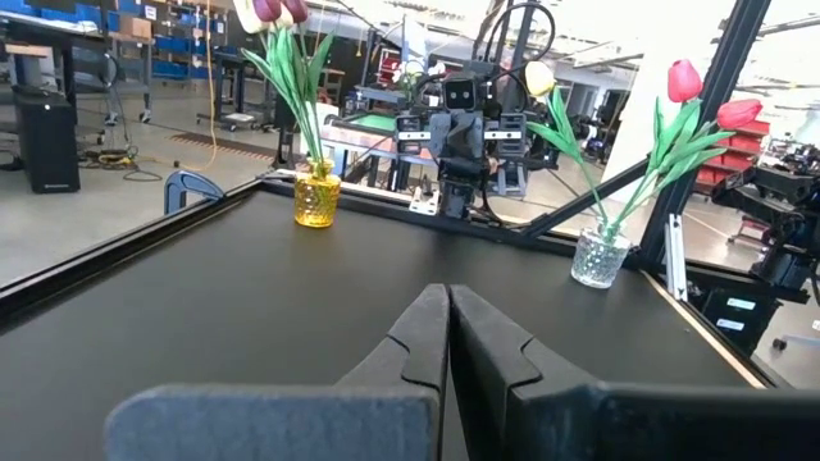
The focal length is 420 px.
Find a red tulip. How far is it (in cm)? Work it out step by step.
Location: (684, 85)
Opposite edges: (685, 59), (685, 101)
Span in the image = 101 - 59 = 42 px
Actual span ≈ 4.6 cm
Depth = focal length · actual span / span in the image = 420 · 4.6 / 42 = 46.0 cm
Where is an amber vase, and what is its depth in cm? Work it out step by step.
Location: (317, 183)
Opposite edges: (317, 168), (317, 227)
Span in the image = 227 - 168 = 59 px
Actual span ≈ 9.1 cm
Depth = focal length · actual span / span in the image = 420 · 9.1 / 59 = 64.8 cm
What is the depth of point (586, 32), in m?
3.719
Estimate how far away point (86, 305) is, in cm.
37.2
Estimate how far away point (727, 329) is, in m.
0.746
